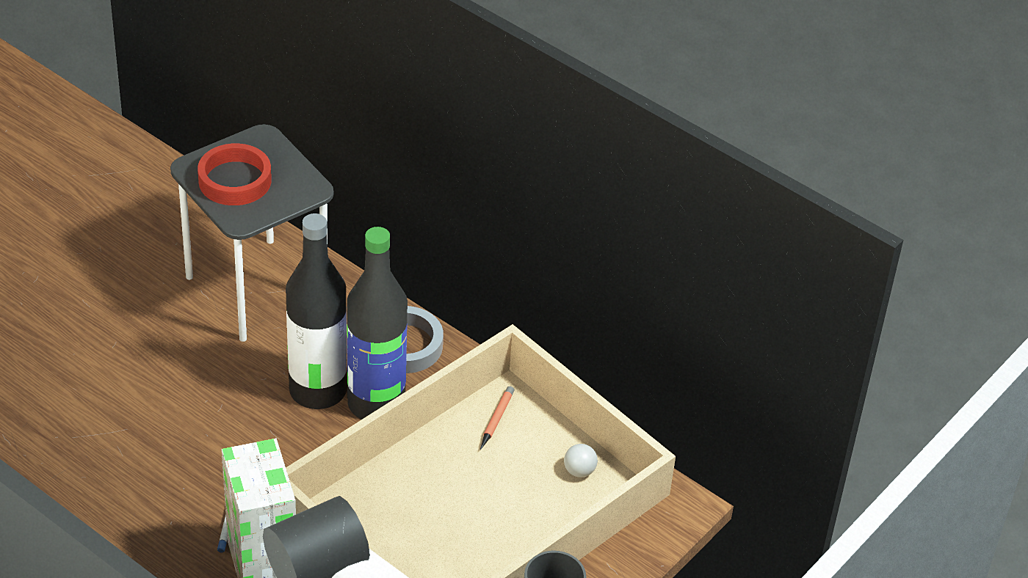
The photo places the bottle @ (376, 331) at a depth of two hundred seventy-five centimetres.
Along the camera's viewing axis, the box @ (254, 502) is two hundred fifty-four centimetres out.
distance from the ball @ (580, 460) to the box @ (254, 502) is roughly forty-six centimetres
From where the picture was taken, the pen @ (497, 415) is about two hundred eighty-seven centimetres away.
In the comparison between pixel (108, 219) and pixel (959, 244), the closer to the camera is pixel (108, 219).
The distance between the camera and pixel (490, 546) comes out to two hundred seventy-three centimetres.
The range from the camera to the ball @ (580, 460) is two hundred seventy-nine centimetres.
